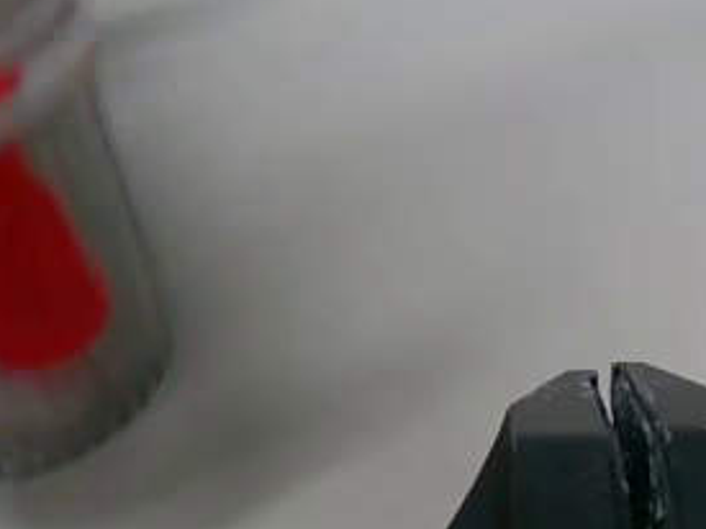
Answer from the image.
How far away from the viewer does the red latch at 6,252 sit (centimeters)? 13.3 centimeters
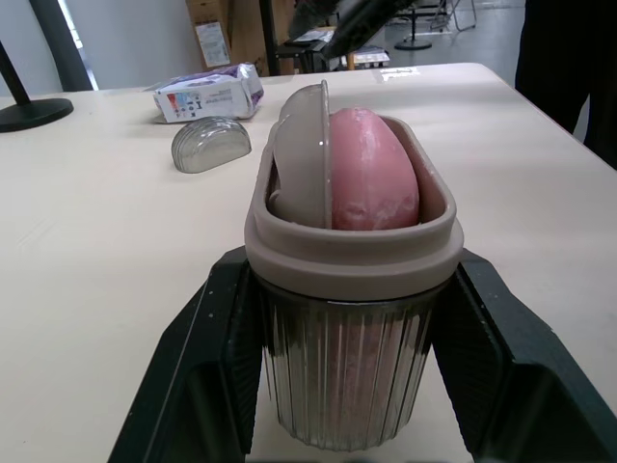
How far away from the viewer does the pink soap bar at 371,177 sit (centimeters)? 6.8 centimeters
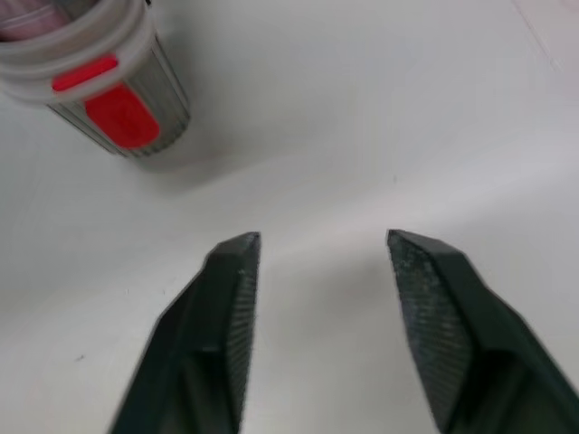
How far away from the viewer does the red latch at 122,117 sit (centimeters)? 11.4 centimeters
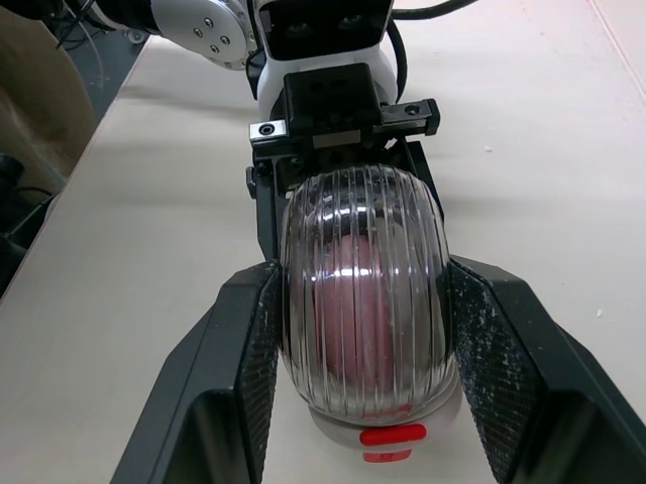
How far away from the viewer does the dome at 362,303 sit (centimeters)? 9.0 centimeters
